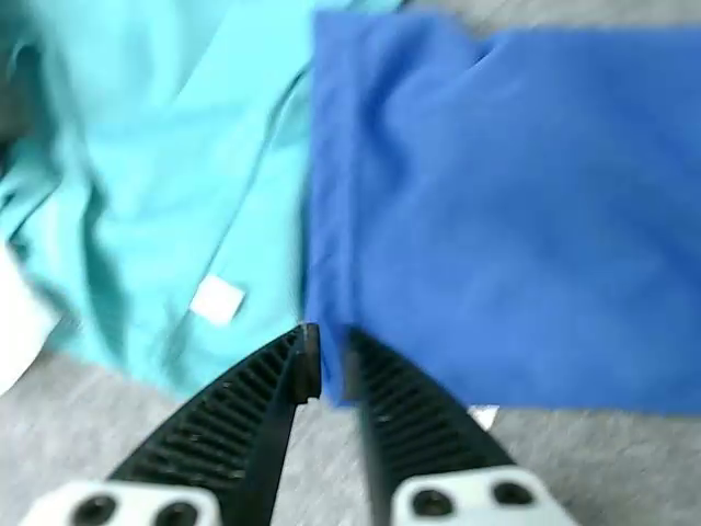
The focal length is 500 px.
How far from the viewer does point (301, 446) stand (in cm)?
21.9

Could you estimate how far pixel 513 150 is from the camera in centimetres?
19.1

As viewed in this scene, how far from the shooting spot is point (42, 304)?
21.5 centimetres

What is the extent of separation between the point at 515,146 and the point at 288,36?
0.100 metres

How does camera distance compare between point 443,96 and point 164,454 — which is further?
point 443,96

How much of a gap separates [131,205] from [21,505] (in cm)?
15.6

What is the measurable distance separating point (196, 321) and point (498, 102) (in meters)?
0.153

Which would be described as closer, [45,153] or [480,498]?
[480,498]

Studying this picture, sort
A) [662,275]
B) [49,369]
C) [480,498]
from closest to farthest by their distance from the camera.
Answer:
[480,498] → [662,275] → [49,369]

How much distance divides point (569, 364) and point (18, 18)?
0.262 meters

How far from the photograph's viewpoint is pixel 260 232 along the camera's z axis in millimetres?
212

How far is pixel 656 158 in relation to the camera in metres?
0.190

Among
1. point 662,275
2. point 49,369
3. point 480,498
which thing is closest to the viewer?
point 480,498

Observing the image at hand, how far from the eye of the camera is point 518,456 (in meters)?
0.210

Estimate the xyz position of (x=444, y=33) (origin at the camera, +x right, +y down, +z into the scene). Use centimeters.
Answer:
(4.1, -8.5, 19.1)

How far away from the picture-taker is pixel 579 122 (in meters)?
0.190

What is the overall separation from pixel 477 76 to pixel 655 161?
0.247 ft

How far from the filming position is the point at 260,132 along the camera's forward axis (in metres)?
0.208

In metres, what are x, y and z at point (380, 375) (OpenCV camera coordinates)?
(0.009, 0.025, 0.106)

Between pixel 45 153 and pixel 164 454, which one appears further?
pixel 45 153

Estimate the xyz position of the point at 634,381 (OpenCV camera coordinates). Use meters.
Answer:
(0.113, 0.048, 0.190)

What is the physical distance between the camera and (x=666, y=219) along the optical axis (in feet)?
0.624
